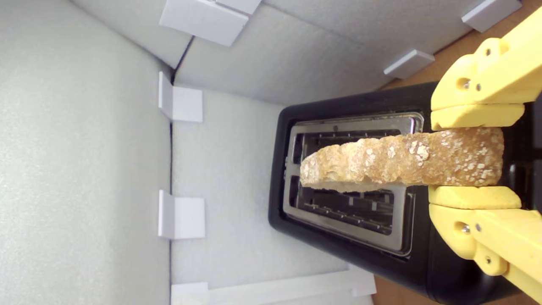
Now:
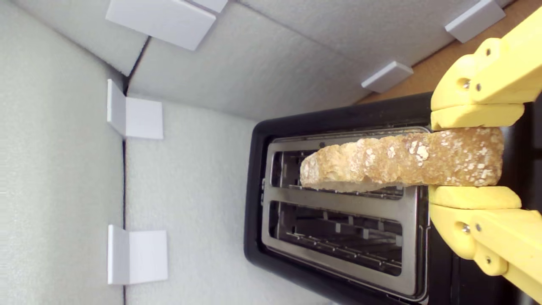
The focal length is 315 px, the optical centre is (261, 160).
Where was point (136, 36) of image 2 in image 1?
[183, 36]
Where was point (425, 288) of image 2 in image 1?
[411, 246]
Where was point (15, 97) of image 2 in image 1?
[89, 86]
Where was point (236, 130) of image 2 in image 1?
[264, 114]
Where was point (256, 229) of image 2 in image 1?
[279, 200]
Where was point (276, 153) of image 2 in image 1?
[298, 135]
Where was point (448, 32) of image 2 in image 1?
[465, 23]
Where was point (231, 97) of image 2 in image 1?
[262, 84]
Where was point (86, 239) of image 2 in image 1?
[143, 200]
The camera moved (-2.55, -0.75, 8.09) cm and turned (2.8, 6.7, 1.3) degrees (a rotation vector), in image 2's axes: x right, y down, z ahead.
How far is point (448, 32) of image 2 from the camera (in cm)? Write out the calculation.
Same point in image 1: (465, 23)
Lens distortion: small
Corrected for the turn = (465, 23) rotated by (-2.8, -6.7, -1.3) degrees = (410, 45)
Disparity in x = 410 - 448 = -38 px
Pixels from centre = 410 - 261 = 149 px
Depth = (focal length * move right - pixels from centre * move ahead) / disparity = (315 * (-2.55) - 149 * 8.09) / (-38) = (-803.25 - 1205.41) / (-38) = -2008.66 / (-38) = 52.9 cm
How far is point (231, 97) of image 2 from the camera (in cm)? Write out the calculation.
Same point in image 1: (262, 84)
Lens distortion: small
Corrected for the turn = (262, 84) rotated by (-2.8, -6.7, -1.3) degrees = (224, 100)
Disparity in x = 224 - 231 = -7 px, too small to triangulate
Estimated depth: about 63.8 cm
